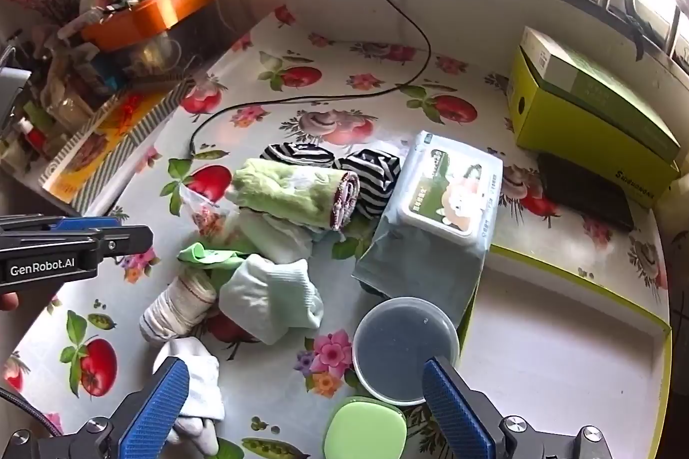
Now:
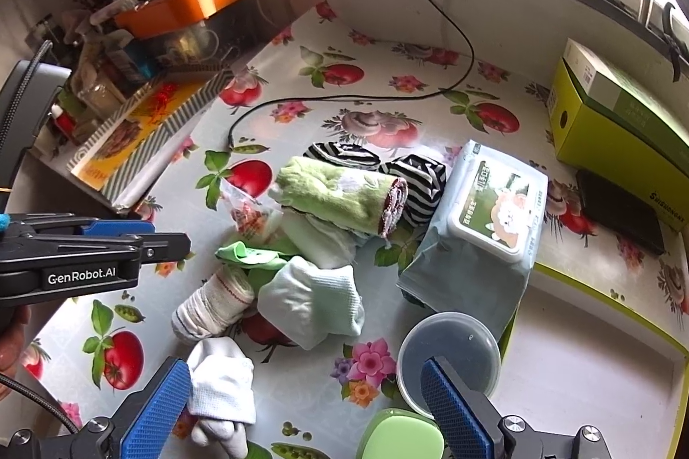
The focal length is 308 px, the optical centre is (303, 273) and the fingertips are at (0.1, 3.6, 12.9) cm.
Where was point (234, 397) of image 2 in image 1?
[200, 393]
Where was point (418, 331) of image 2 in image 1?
[373, 317]
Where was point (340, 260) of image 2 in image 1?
[296, 255]
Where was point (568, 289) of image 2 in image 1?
[531, 270]
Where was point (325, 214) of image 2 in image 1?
[280, 212]
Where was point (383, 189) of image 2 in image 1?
[333, 183]
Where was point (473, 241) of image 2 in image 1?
[424, 227]
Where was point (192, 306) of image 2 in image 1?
[158, 309]
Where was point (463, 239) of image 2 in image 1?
[414, 226]
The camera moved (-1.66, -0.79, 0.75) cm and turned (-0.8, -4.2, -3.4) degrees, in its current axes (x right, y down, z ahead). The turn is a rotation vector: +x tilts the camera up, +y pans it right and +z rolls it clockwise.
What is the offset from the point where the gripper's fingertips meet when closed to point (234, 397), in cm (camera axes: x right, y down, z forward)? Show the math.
Match in image 1: (200, 393)
Lens distortion: too large to triangulate
Depth by eye ≈ 21.8 cm
Right of the camera ≈ -5.3 cm
Down from the camera ≈ 9.4 cm
Offset = (right, down, depth) - fingertips = (-5.3, 9.4, 21.8) - (0.1, 3.6, 12.9) = (-5.4, 5.8, 8.9) cm
Would closing now pinch that exact spot? no
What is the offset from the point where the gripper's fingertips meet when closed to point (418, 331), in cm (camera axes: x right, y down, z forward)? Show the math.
Match in image 1: (373, 317)
Lens distortion: too large to triangulate
Depth by eye ≈ 18.5 cm
Right of the camera ≈ 7.4 cm
Down from the camera ≈ 3.7 cm
Offset = (right, down, depth) - fingertips = (7.4, 3.7, 18.5) - (0.1, 3.6, 12.9) = (7.3, 0.1, 5.6) cm
Would closing now pinch that exact spot? no
